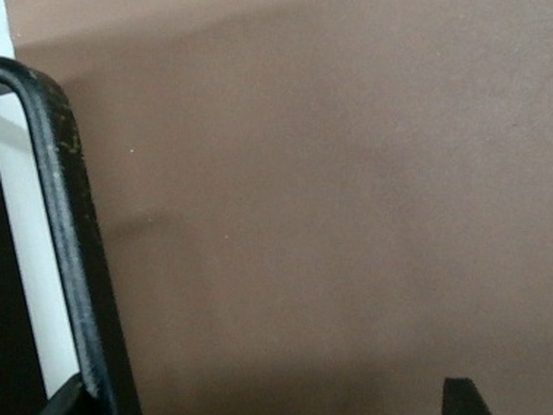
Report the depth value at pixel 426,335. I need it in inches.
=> Roughly 10.4 in from the viewpoint.
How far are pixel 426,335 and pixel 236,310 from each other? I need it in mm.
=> Roughly 94 mm.
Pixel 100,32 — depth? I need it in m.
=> 0.315 m from the camera.
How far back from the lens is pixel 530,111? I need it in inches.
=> 10.1 in or so.
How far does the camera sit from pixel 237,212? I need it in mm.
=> Maybe 291 mm.
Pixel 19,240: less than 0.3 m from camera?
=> yep
